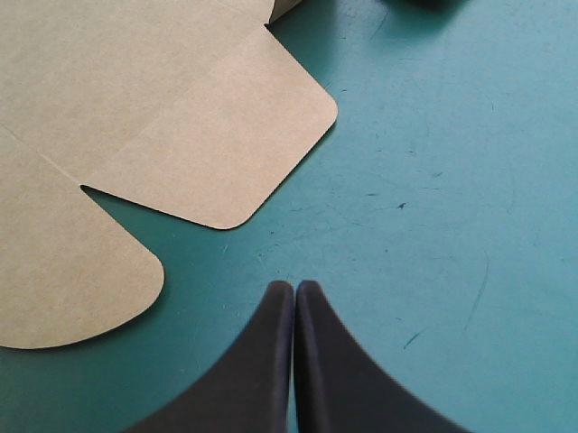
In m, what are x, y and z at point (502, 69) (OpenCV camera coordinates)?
(0.155, -0.091, 0.324)

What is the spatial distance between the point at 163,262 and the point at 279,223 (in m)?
0.069

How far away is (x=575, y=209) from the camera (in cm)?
26.3

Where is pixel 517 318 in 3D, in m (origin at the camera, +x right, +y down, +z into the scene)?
(0.117, 0.063, 0.231)

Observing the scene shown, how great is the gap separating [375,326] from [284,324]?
149mm

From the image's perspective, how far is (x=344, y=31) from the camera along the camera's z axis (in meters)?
0.350

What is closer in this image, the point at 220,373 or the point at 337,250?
the point at 220,373

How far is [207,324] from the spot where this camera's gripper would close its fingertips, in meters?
0.123

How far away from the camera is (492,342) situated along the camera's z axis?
22.5cm

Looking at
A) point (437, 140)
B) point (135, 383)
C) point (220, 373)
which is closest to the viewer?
point (220, 373)

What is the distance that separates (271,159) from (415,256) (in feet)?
0.347

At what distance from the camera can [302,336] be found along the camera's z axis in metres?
0.092

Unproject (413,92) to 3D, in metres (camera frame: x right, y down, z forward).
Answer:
(0.088, -0.073, 0.314)

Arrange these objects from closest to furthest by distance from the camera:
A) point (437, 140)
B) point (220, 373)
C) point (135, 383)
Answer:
point (220, 373) < point (135, 383) < point (437, 140)

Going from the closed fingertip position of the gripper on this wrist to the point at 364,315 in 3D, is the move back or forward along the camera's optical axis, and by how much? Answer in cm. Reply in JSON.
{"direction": "forward", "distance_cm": 11.1}

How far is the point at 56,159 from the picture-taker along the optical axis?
28.5 centimetres

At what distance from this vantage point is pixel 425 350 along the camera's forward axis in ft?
0.734

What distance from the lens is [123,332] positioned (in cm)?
23.1

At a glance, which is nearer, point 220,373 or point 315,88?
point 220,373

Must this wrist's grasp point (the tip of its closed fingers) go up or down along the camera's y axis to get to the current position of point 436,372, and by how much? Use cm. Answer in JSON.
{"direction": "down", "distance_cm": 5.4}

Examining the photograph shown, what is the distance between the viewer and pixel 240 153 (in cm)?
28.3

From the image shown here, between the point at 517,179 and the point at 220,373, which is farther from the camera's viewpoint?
the point at 517,179

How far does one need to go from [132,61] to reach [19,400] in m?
0.228

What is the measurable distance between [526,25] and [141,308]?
342mm

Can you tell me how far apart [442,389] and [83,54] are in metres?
0.323

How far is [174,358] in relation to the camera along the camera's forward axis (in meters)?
0.223

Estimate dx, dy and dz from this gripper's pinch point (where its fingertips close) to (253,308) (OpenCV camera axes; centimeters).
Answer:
(-2.0, 2.8, 11.3)
